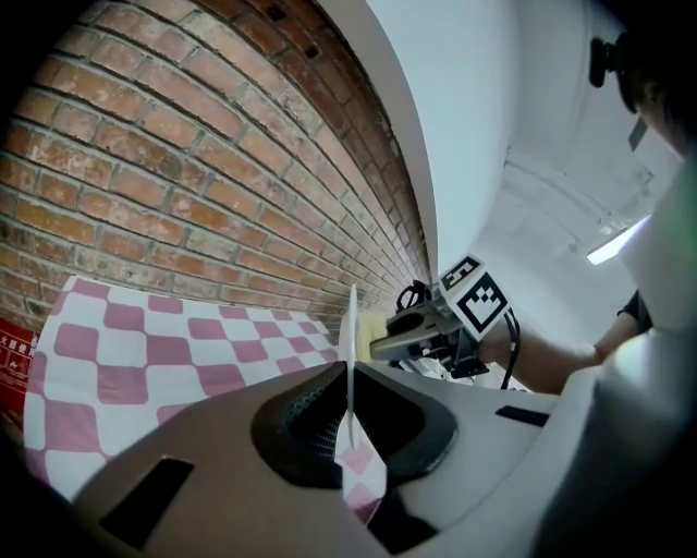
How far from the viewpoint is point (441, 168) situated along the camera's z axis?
17.65 inches

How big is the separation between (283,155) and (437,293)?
39.9 cm

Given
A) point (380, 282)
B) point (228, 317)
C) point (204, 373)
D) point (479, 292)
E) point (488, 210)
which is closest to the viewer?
point (479, 292)

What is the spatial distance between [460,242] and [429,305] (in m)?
1.589

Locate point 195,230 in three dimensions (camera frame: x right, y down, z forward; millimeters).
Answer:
(-312, -103, 263)

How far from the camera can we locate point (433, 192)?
508 millimetres

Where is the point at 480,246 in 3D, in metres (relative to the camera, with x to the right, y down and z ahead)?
(2.346, -0.584, 2.379)

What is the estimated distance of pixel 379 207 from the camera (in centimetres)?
59.8

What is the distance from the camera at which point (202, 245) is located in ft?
0.950

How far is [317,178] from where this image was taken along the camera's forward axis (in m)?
0.379

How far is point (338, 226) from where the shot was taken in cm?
52.6

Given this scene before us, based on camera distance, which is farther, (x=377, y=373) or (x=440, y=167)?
(x=440, y=167)

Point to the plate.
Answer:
[351,338]

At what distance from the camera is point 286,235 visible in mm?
426

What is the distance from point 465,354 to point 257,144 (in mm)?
484

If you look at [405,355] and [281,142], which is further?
[281,142]

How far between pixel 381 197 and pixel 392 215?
133mm

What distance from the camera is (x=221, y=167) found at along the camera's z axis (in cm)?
23.2
